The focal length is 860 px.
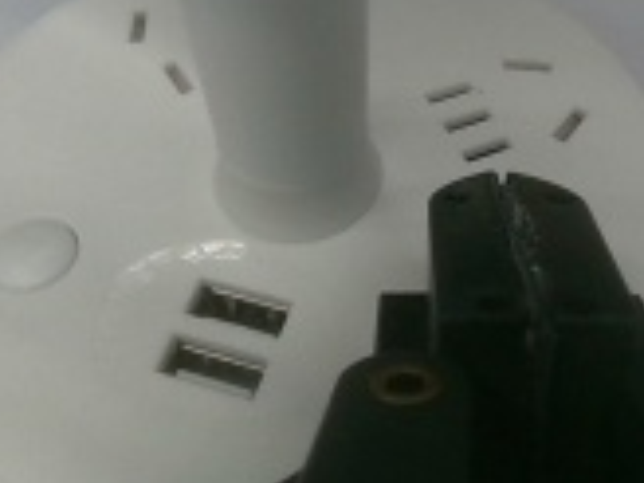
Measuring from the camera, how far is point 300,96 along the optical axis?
0.101 meters

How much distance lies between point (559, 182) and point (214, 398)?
0.190 ft

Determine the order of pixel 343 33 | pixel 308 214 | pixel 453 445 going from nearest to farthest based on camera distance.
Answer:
pixel 453 445 < pixel 343 33 < pixel 308 214

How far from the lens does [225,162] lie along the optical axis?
11.8 centimetres

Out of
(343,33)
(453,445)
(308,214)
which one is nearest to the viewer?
(453,445)

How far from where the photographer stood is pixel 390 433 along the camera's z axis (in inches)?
2.50

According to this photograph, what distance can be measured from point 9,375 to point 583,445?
0.243 feet

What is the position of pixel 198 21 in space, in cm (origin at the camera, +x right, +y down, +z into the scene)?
(-1.3, -2.4, 9.5)

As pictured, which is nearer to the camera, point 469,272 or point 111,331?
point 469,272

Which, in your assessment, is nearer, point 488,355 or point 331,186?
point 488,355

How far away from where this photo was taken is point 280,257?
0.119 m

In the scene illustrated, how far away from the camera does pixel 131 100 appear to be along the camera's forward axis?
0.137 m

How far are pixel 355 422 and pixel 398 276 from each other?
2.05 inches

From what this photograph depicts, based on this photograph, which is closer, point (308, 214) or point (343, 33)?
point (343, 33)

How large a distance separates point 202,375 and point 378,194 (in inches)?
1.40

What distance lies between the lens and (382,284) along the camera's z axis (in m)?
0.116

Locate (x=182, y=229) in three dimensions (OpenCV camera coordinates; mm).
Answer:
(-19, -2, 123)

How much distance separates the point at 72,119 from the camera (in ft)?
0.445

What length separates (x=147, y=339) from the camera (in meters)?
0.114

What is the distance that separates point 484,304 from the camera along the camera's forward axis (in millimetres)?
77

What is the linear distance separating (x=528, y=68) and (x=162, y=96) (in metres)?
0.059

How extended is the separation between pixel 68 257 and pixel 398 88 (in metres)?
0.055

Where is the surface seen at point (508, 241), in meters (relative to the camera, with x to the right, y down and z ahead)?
(0.019, 0.000, 0.086)
